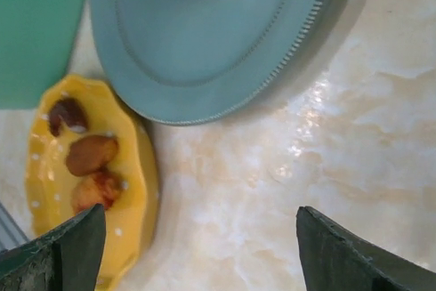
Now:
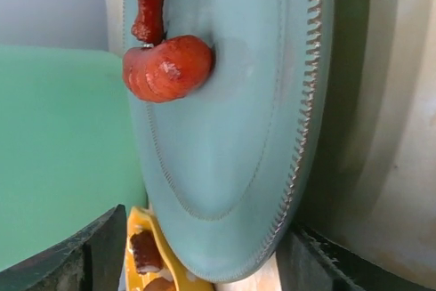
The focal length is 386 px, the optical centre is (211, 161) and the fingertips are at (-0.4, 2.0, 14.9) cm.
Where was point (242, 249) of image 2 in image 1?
[221, 103]
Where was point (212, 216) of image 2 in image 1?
[185, 84]
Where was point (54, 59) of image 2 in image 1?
out of view
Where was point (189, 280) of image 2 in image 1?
[140, 132]
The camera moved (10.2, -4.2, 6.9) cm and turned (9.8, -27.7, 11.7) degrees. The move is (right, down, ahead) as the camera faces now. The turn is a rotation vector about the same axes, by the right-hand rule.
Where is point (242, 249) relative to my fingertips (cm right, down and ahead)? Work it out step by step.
Same point in image 1: (221, 103)
Lens distortion: small
With the camera's turn undone = (221, 103) rotated by (-9.8, 27.7, -11.7) degrees = (417, 145)
Parallax in x = 417 − 242 = 175 px
Pixels from centre = 417 − 211 = 206 px
Depth = (focal length × move right − pixels from centre × move ahead) ÷ parallax = (386 × 10.2 − 206 × 6.9) ÷ 175 = (3937.2 − 1421.4) ÷ 175 = 2515.8 ÷ 175 = 14.4 cm
Right of the camera = (x − centre x) × depth ÷ focal length = (242 − 211) × 14.4 ÷ 386 = 1.2 cm
Down from the camera = (y − centre y) × depth ÷ focal length = (249 − 161) × 14.4 ÷ 386 = 3.3 cm
Offset = (right, down, depth) − fingertips = (1.2, 3.3, 14.4) − (-0.4, 2.0, 14.9) = (1.6, 1.3, -0.5) cm
Would closing now pinch that exact spot? yes
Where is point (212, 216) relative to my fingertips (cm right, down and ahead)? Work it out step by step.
Same point in image 1: (185, 84)
Lens distortion: small
With the camera's turn undone = (185, 84) rotated by (-9.8, 27.7, -11.7) degrees = (369, 135)
Parallax in x = 369 − 212 = 157 px
Pixels from centre = 369 − 211 = 158 px
Depth = (focal length × move right − pixels from centre × move ahead) ÷ parallax = (386 × 10.2 − 158 × 6.9) ÷ 157 = (3937.2 − 1090.2) ÷ 157 = 2847 ÷ 157 = 18.1 cm
Right of the camera = (x − centre x) × depth ÷ focal length = (212 − 211) × 18.1 ÷ 386 = 0.0 cm
Down from the camera = (y − centre y) × depth ÷ focal length = (216 − 161) × 18.1 ÷ 386 = 2.6 cm
Offset = (right, down, depth) − fingertips = (0.0, 2.6, 18.1) − (-0.4, 2.0, 14.9) = (0.4, 0.6, 3.2) cm
Would closing now pinch that exact spot? no
